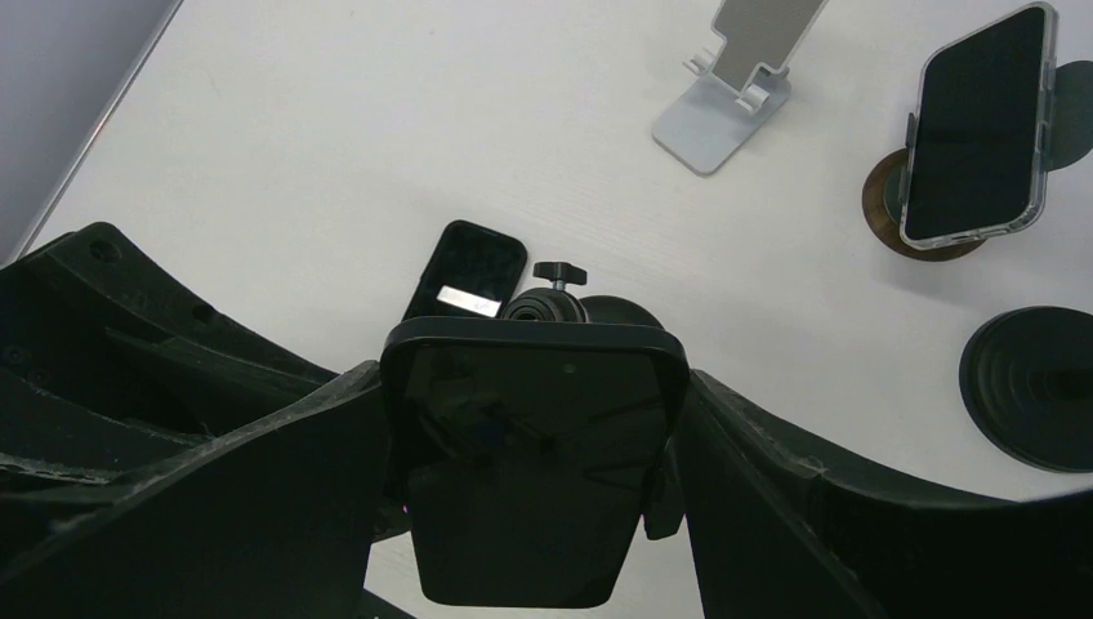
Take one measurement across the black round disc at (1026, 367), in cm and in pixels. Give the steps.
True span ≈ 10.5 cm
Opposite edges: (1026, 308), (1026, 462)
Apparent span = 462 − 308 = 154 px
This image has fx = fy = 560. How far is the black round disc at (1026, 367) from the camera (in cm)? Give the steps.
Distance from the camera = focal length × true span ÷ apparent span = 560 × 10.5 ÷ 154 = 38.2 cm
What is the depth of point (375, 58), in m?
0.53
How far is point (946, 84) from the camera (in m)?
0.37
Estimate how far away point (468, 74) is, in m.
0.51
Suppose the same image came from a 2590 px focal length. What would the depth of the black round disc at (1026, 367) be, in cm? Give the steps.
Distance from the camera = focal length × true span ÷ apparent span = 2590 × 10.5 ÷ 154 = 176.6 cm
